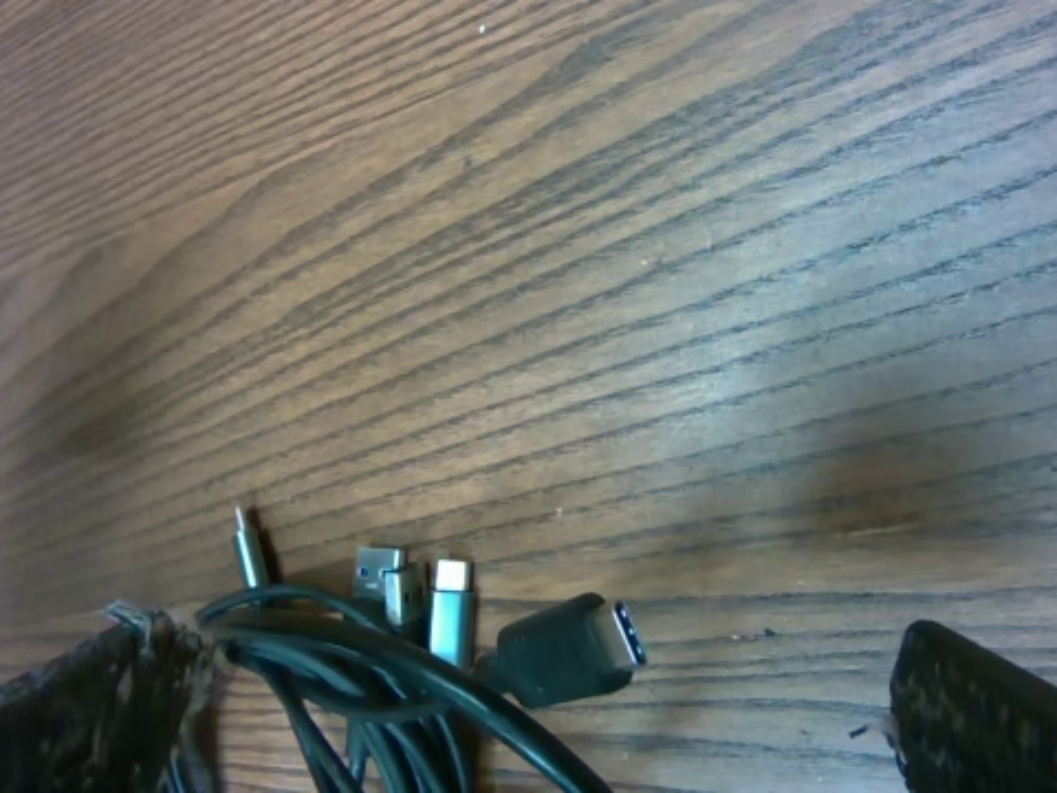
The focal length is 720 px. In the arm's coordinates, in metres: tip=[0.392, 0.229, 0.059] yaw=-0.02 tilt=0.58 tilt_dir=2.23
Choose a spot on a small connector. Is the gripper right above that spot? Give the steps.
Small connector: at (569, 657)
Where the gripper would land: (555, 650)
Gap right in the image ~ 0.003 m
Gap up in the image ~ -0.001 m
Image right, in the arm's axes = (cos(yaw), sin(yaw)) = (cos(-0.02), sin(-0.02)) = (1.000, -0.020)
Image up, in the arm's axes = (-sin(yaw), cos(yaw)) = (0.020, 1.000)
Move = gap right * image right + gap up * image up = 0.003 * (1.000, -0.020) + (-0.001) * (0.020, 1.000) = (0.003, -0.001) m
Goal = tip + move = (0.392, 0.229) + (0.003, -0.001) = (0.395, 0.228) m
Distance to move = sqrt(0.003**2 + (-0.001)**2) = 0.003 m
Lined up (within 0.02 m)? 0.003 < 0.02, so yes
